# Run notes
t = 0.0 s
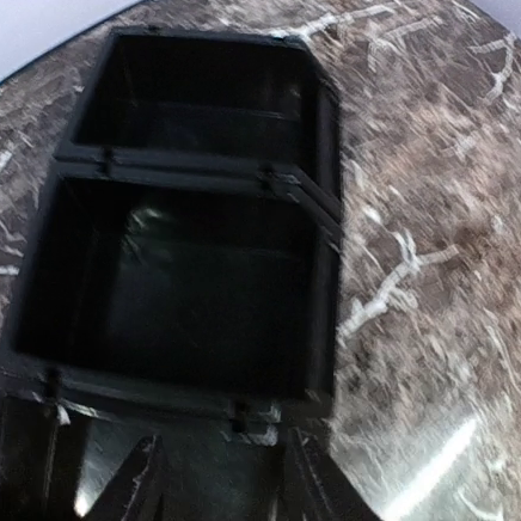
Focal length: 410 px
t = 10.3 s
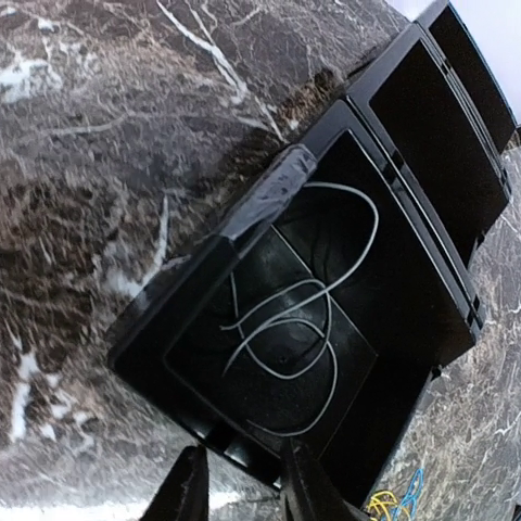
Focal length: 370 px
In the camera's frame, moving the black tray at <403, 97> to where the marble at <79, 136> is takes 179 mm left, 50 mm down and 56 mm back.
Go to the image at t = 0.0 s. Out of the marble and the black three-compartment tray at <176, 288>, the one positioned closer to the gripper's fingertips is the black three-compartment tray.
